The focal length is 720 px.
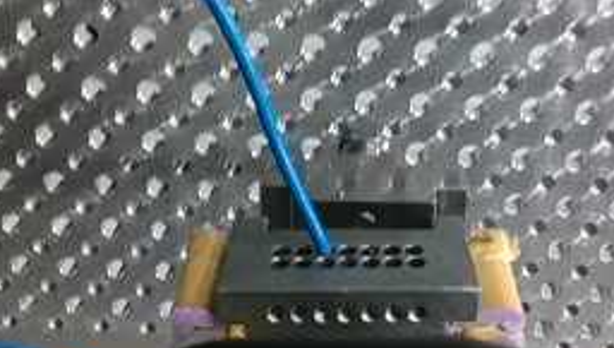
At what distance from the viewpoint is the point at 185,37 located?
25.6cm

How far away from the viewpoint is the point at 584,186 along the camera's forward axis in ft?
0.893

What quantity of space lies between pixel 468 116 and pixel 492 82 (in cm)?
1.5

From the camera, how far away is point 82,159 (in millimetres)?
285

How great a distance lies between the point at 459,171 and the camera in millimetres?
273

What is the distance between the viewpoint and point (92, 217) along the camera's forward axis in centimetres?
29.6

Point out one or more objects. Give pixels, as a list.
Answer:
- black connector (346, 289)
- blue cable (236, 44)

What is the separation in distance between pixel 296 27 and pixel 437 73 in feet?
0.173

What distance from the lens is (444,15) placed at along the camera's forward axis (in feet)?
0.802

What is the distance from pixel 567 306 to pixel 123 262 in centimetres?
18.6

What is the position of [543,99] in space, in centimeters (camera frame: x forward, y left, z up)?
(25.7, -8.5, 2.7)

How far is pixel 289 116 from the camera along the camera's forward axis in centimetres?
26.8

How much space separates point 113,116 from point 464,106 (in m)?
0.130

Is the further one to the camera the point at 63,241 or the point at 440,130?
the point at 63,241

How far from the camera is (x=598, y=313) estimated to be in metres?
0.301

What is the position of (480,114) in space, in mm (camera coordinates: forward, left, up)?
(262, -64, 22)

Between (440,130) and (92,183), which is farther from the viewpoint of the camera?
(92,183)
